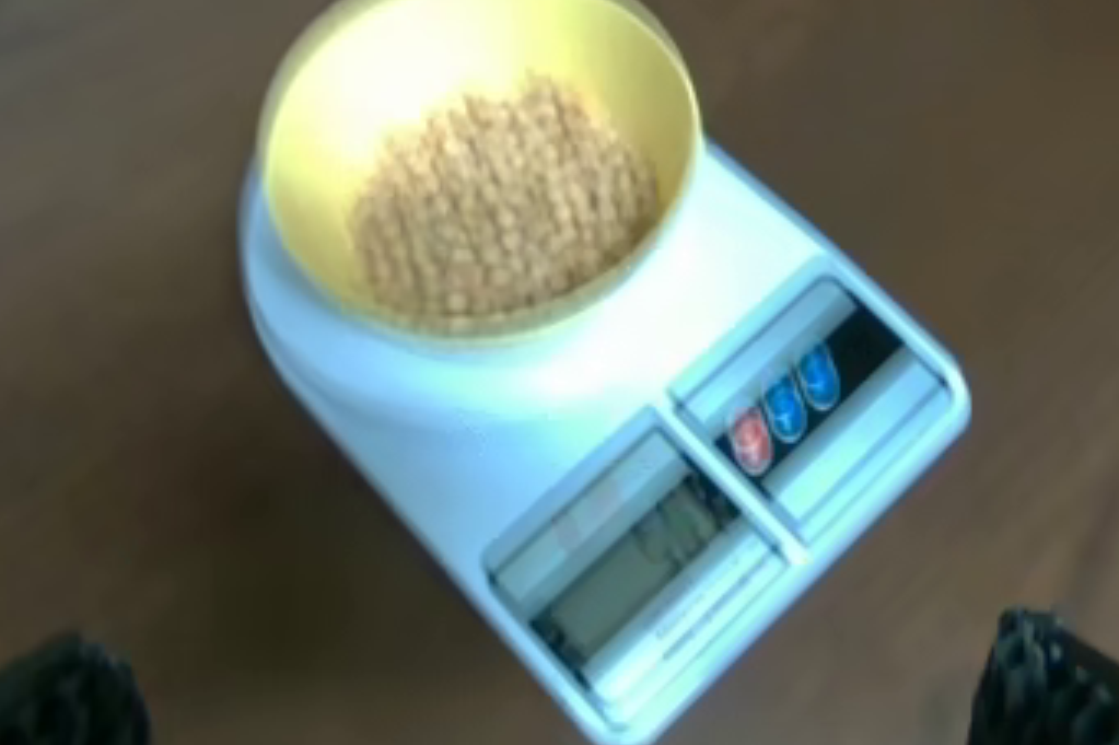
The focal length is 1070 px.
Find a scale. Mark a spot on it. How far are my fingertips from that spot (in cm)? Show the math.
Where the fingertips would meet: at (549, 694), depth ≈ 9.5 cm
Scale: at (641, 464), depth ≈ 31.0 cm
Forward = object depth - fingertip depth = 31.0 - 9.5 = 21.5 cm
Right of the fingertips ≈ 2.5 cm
Down from the fingertips ≈ 0.9 cm
Distance = √(forward² + right² + down²) = √(21.5² + 2.5² + 0.9²) = 21.7 cm
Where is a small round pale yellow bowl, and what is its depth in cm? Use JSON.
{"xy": [467, 21], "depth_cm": 32.5}
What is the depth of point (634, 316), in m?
0.323
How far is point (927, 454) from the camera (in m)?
0.313
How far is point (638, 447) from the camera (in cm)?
31.1
